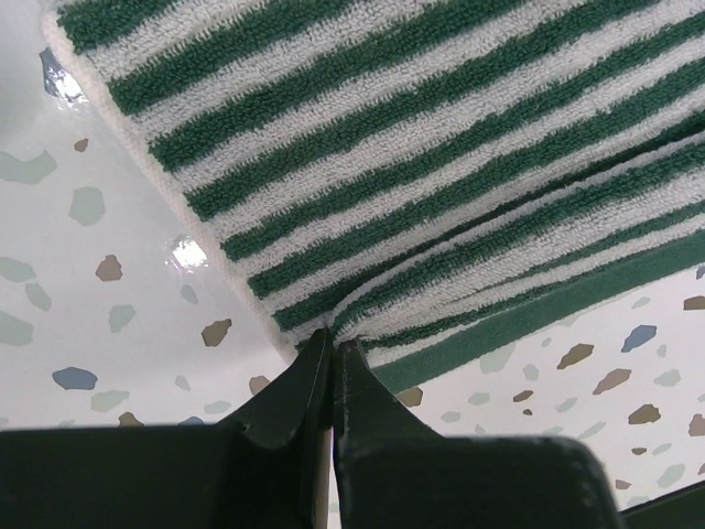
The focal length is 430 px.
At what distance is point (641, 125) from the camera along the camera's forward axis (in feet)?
0.50

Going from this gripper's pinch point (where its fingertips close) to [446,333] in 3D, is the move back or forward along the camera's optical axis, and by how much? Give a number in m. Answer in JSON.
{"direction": "forward", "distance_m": 0.025}

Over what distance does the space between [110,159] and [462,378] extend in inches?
6.54

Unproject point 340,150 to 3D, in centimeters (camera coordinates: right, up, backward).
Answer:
(-0.6, 3.9, -14.2)

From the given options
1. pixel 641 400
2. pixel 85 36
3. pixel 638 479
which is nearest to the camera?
pixel 85 36

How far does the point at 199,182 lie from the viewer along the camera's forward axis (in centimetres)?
14.1

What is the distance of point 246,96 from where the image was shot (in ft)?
0.43

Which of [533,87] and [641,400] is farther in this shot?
[641,400]

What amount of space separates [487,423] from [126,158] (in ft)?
0.64

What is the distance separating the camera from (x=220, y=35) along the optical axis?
12.3 cm

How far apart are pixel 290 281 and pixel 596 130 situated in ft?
0.41

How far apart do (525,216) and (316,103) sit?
3.38 inches

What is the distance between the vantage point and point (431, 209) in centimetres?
15.7

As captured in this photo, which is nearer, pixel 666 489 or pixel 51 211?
pixel 51 211

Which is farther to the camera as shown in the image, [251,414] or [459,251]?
[459,251]

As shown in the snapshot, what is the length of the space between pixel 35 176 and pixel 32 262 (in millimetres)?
31

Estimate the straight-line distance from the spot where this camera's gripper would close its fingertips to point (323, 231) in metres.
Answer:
0.04

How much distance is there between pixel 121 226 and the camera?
5.75 inches

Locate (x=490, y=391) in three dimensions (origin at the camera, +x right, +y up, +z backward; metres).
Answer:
(0.063, -0.059, -0.205)

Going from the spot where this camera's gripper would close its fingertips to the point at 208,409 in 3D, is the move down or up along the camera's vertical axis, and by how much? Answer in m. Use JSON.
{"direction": "down", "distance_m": 0.037}

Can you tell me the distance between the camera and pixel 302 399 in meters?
0.09

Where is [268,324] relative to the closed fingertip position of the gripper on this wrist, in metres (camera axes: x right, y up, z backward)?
(-0.028, 0.002, -0.021)

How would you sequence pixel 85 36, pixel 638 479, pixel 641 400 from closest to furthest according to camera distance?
1. pixel 85 36
2. pixel 641 400
3. pixel 638 479

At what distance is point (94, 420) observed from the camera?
18.0cm

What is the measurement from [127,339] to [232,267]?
53 mm

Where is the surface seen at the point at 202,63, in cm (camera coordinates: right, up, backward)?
(-4.6, 6.0, -12.5)

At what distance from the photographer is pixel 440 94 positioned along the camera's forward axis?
0.14 metres
